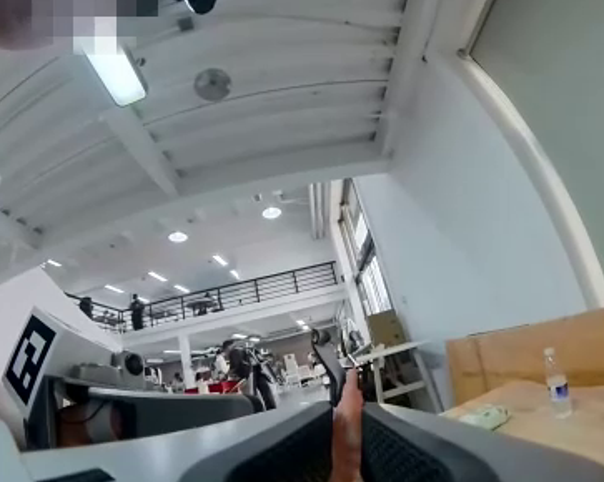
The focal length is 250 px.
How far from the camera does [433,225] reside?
1761mm

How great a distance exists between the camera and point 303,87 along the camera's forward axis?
1.817 meters

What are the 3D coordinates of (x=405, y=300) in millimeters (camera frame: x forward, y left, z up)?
(2670, -1183, -670)

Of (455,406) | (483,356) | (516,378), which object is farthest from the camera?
(455,406)

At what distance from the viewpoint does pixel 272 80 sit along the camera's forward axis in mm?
1726

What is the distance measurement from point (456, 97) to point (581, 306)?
126.7cm

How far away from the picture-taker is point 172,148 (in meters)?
2.060

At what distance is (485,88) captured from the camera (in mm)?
1089

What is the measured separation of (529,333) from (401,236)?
1735 mm

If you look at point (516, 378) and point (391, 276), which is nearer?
point (516, 378)

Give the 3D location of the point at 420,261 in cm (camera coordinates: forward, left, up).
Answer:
(210.4, -106.4, -17.0)

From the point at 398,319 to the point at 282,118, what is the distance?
2.488 metres

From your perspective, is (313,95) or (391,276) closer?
(313,95)

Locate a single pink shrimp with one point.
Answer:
[343,421]

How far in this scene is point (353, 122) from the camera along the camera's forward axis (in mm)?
2197

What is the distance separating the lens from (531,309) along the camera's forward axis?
33.04 inches

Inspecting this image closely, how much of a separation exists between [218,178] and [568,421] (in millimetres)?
2726

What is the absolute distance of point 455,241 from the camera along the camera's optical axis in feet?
4.871
